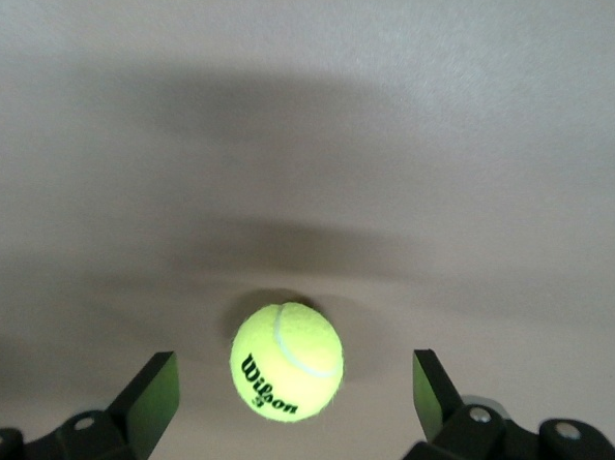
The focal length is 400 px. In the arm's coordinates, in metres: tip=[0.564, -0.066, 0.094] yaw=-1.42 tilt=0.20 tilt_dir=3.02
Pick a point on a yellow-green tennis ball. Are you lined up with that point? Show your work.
Yellow-green tennis ball: pixel (286, 356)
Where the gripper would land: (311, 265)
Gap right in the image ≈ -0.011 m
Gap up in the image ≈ -0.032 m
Image right, in the arm's axes = (cos(yaw), sin(yaw)) = (cos(-1.42), sin(-1.42)) = (0.150, -0.989)
Image up, in the arm's axes = (-sin(yaw), cos(yaw)) = (0.989, 0.150)
Move = gap right * image right + gap up * image up = -0.011 * (0.150, -0.989) + (-0.032) * (0.989, 0.150) = (-0.033, 0.006) m
Goal = tip + move = (0.564, -0.066) + (-0.033, 0.006) = (0.531, -0.060) m
Length of the move = sqrt((-0.033)^2 + 0.006^2) = 0.034 m
Lined up (within 0.02 m)? 0.034 >= 0.02, so no
